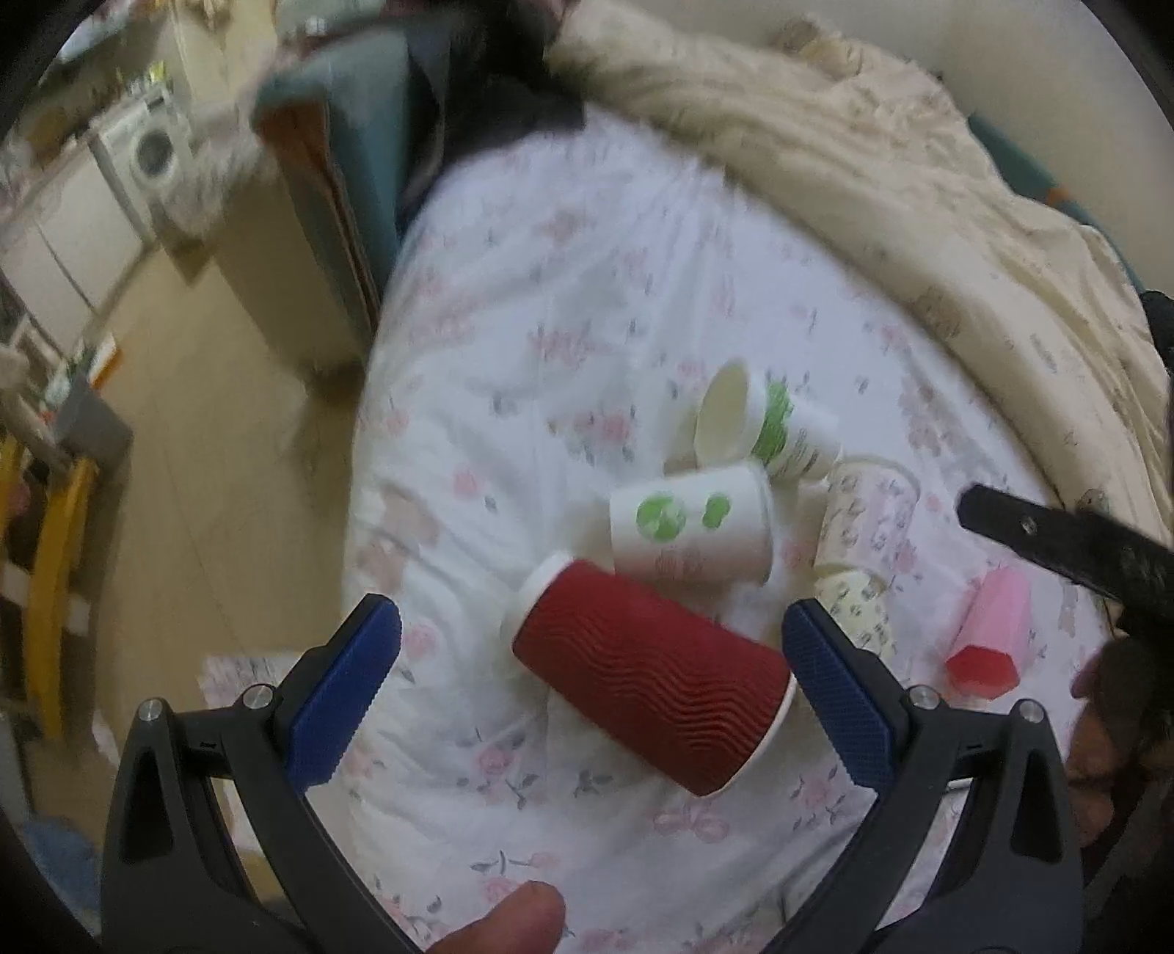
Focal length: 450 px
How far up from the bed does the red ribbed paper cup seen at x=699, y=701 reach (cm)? 7.8
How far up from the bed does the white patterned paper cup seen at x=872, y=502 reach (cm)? 6.3
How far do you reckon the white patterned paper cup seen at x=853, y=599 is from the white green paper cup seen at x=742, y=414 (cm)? 12.3
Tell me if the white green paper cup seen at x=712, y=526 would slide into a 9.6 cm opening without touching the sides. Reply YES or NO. YES
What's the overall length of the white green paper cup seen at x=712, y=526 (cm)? 8.2
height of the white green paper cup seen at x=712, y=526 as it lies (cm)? 6.3
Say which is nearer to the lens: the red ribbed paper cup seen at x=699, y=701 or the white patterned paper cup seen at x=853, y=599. red ribbed paper cup
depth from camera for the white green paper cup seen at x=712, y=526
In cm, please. 21.4
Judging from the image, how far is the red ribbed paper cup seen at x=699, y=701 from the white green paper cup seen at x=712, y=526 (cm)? 8.5
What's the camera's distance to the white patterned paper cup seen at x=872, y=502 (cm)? 23.2
